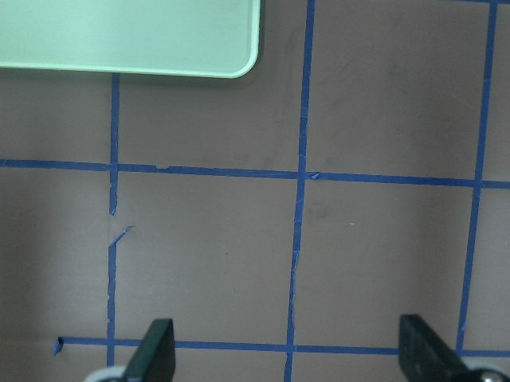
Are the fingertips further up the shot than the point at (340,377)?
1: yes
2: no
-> 1: yes
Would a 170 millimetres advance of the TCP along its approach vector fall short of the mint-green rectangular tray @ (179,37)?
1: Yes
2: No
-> 1: Yes
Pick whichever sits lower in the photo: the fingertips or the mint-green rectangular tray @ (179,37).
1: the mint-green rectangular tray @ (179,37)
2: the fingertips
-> 2: the fingertips
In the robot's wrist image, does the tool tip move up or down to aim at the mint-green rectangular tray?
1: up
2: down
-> 1: up
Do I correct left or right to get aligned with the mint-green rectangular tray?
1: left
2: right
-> 1: left
